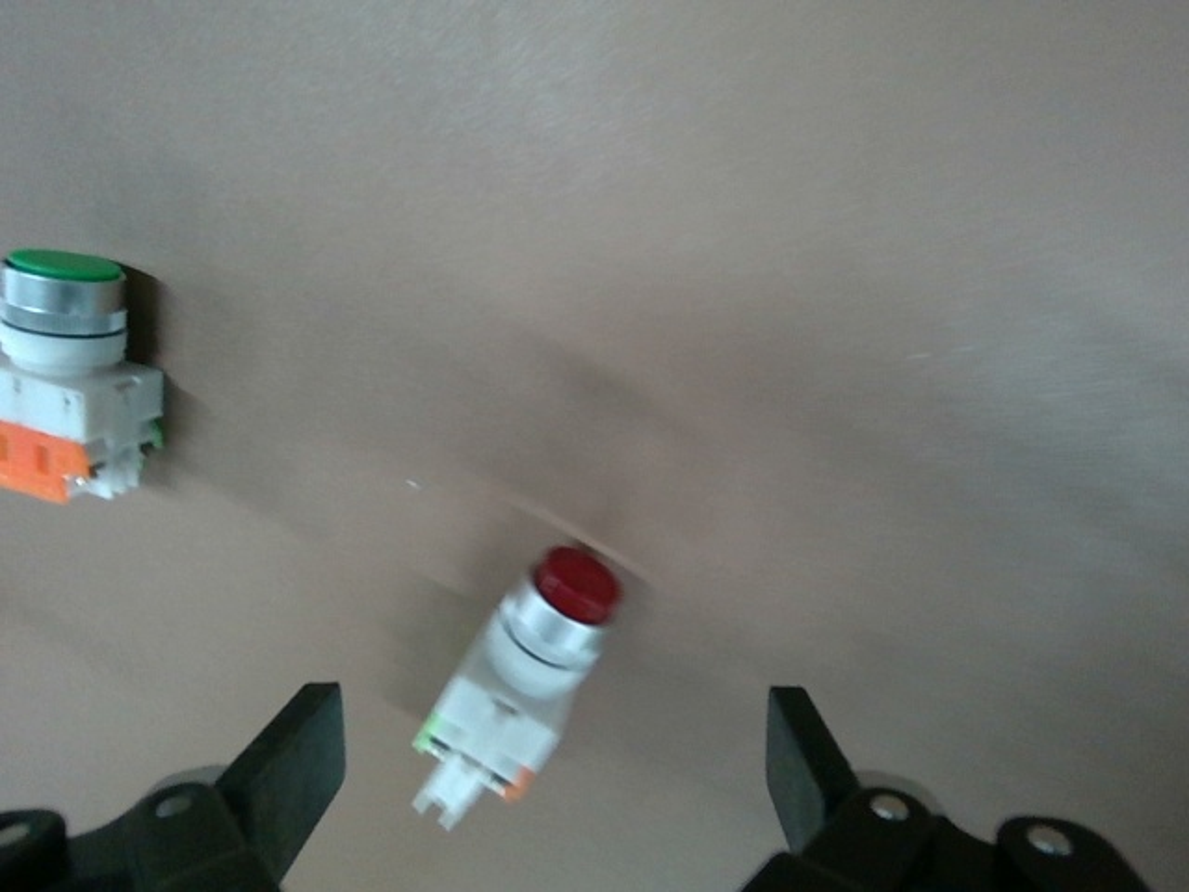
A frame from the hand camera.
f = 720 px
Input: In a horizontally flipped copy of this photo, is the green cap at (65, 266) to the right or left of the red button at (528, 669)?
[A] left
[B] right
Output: [B] right
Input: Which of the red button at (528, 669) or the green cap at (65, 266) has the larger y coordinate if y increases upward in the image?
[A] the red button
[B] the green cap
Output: [B] the green cap
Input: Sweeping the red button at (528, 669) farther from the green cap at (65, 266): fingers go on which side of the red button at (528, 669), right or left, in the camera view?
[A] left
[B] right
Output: [A] left
